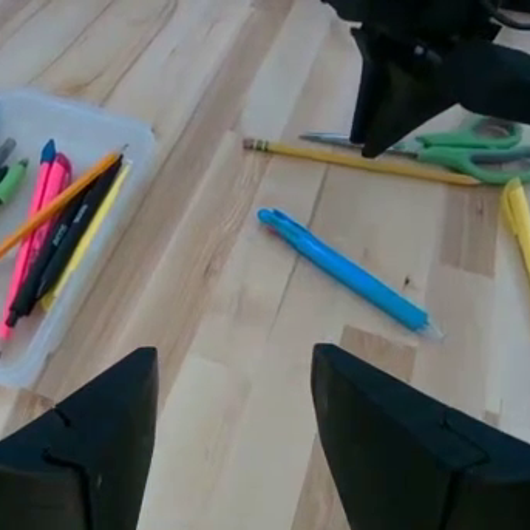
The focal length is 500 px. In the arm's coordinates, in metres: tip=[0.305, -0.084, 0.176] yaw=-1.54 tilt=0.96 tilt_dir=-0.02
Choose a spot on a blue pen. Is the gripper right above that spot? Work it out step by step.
Blue pen: at (314, 249)
Going straight down, the gripper lands at: (190, 522)
Error right in the picture ~ 0.084 m
Error up in the picture ~ 0.169 m
Picture right, in the arm's axes = (cos(yaw), sin(yaw)) = (cos(-1.54), sin(-1.54)) = (0.031, -1.000)
Picture up, in the arm's axes = (-sin(yaw), cos(yaw)) = (1.000, 0.031)
Move = error right * picture right + error up * picture up = 0.084 * (0.031, -1.000) + 0.169 * (1.000, 0.031) = (0.172, -0.079) m
Goal = tip + move = (0.305, -0.084) + (0.172, -0.079) = (0.477, -0.163) m
Length of the move = sqrt(0.172**2 + (-0.079)**2) = 0.189 m
Lined up (within 0.02 m)? 0.189 >= 0.02, so no
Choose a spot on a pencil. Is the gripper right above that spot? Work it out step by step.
Pencil: at (385, 167)
Going straight down, the gripper lands at: (190, 522)
Error right in the picture ~ 0.155 m
Error up in the picture ~ 0.257 m
Picture right, in the arm's axes = (cos(yaw), sin(yaw)) = (cos(-1.54), sin(-1.54)) = (0.031, -1.000)
Picture up, in the arm's axes = (-sin(yaw), cos(yaw)) = (1.000, 0.031)
Move = error right * picture right + error up * picture up = 0.155 * (0.031, -1.000) + 0.257 * (1.000, 0.031) = (0.262, -0.147) m
Goal = tip + move = (0.305, -0.084) + (0.262, -0.147) = (0.567, -0.231) m
Length of the move = sqrt(0.262**2 + (-0.147)**2) = 0.300 m
Lined up (within 0.02 m)? 0.300 >= 0.02, so no
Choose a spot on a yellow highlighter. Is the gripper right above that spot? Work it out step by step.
Yellow highlighter: at (516, 209)
Going straight down, the gripper lands at: (190, 522)
Error right in the picture ~ 0.244 m
Error up in the picture ~ 0.212 m
Picture right, in the arm's axes = (cos(yaw), sin(yaw)) = (cos(-1.54), sin(-1.54)) = (0.031, -1.000)
Picture up, in the arm's axes = (-sin(yaw), cos(yaw)) = (1.000, 0.031)
Move = error right * picture right + error up * picture up = 0.244 * (0.031, -1.000) + 0.212 * (1.000, 0.031) = (0.220, -0.237) m
Goal = tip + move = (0.305, -0.084) + (0.220, -0.237) = (0.525, -0.321) m
Length of the move = sqrt(0.220**2 + (-0.237)**2) = 0.323 m
Lined up (within 0.02 m)? 0.323 >= 0.02, so no
